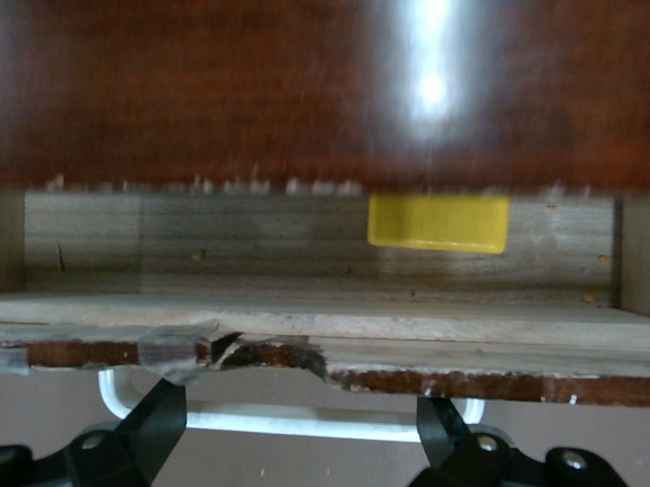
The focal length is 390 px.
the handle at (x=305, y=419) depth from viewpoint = 18.5 cm
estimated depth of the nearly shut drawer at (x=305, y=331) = 11.9 cm
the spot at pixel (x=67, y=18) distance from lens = 11.4 cm
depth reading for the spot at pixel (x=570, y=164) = 10.1 cm
